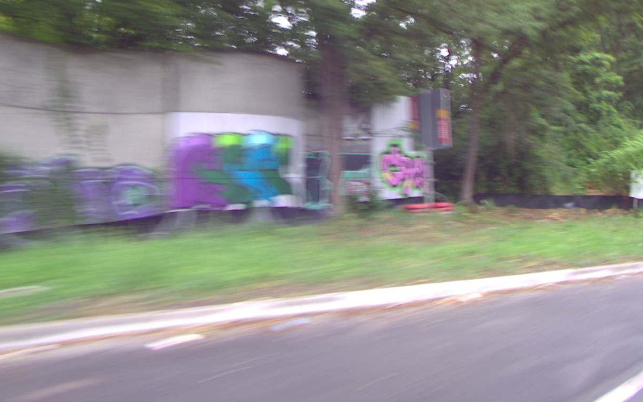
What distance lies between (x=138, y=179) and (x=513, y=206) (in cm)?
1399

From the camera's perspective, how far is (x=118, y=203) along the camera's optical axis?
1212 centimetres

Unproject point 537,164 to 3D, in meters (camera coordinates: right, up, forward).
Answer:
(8.16, 1.36, 20.92)

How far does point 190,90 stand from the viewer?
39.2 feet

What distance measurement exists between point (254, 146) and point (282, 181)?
1.24 m

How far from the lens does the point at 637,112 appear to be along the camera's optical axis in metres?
33.4

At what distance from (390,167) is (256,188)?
332 inches

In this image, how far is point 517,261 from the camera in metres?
7.88

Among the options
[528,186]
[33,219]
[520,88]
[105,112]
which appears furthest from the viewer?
[528,186]

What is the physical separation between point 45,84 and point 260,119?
4962mm

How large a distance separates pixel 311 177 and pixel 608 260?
37.7 ft

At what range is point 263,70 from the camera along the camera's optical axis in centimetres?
1265

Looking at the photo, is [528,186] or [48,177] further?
[528,186]

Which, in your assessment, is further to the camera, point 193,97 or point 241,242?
point 193,97

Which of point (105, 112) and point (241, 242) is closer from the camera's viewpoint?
point (241, 242)

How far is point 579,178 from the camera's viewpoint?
23.0 m

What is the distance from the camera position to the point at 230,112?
12.2 metres

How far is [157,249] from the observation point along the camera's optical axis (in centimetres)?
732

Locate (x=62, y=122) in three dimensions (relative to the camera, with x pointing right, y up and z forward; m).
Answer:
(-5.92, 1.72, 11.47)

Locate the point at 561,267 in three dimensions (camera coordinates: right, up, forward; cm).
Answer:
(353, -94, 825)

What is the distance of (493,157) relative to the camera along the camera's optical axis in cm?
2215

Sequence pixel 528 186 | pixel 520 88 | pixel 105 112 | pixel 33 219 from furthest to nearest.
pixel 528 186, pixel 520 88, pixel 105 112, pixel 33 219

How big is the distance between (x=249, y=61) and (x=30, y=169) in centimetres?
550
